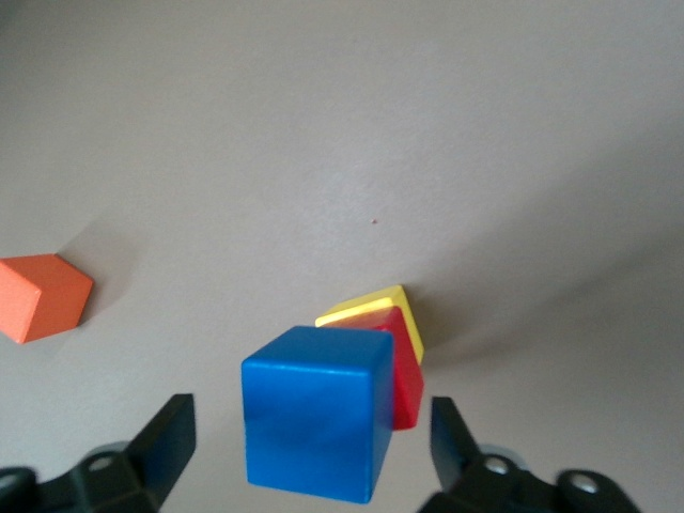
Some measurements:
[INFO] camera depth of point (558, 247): 0.257 metres.
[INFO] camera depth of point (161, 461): 0.122 metres.
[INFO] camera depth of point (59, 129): 0.349 metres.
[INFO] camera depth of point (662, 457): 0.253 metres.
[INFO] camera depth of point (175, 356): 0.340 metres.
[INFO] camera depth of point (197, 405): 0.340 metres.
